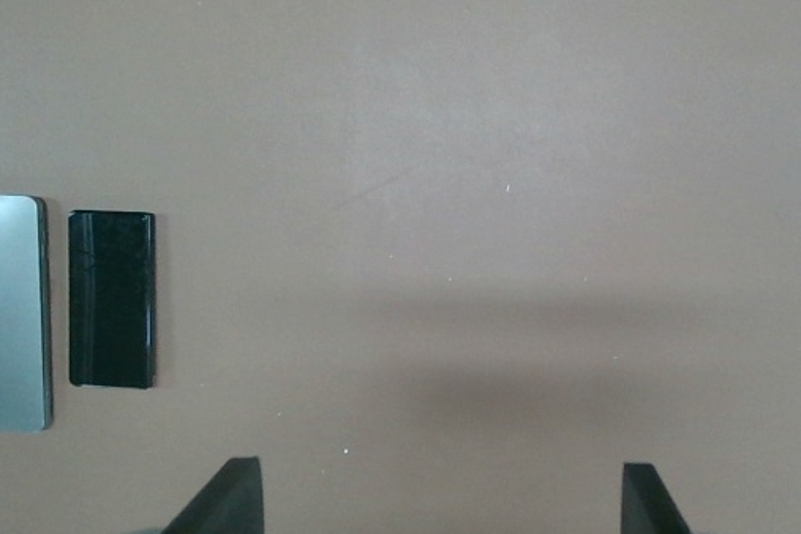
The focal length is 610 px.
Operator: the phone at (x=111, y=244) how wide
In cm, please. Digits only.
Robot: 7.5
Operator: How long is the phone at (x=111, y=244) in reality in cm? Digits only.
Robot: 15.6
